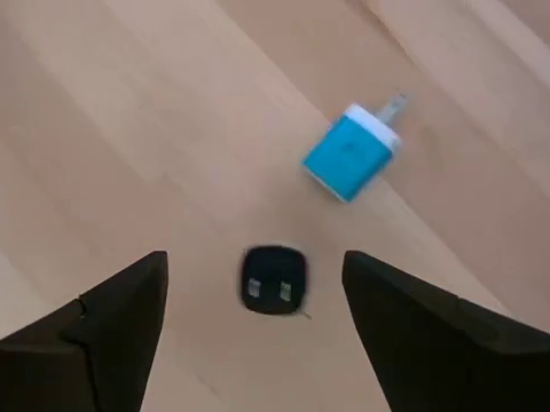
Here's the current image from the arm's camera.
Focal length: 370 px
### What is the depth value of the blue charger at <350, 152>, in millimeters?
I'd estimate 158 millimeters.

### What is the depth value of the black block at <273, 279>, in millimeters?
I'd estimate 153 millimeters.

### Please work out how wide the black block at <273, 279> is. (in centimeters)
About 2.8 centimeters across.

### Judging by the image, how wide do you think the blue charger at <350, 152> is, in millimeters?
Somewhere near 28 millimeters.

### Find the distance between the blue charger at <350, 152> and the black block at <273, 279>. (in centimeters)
Approximately 6.3 centimeters.

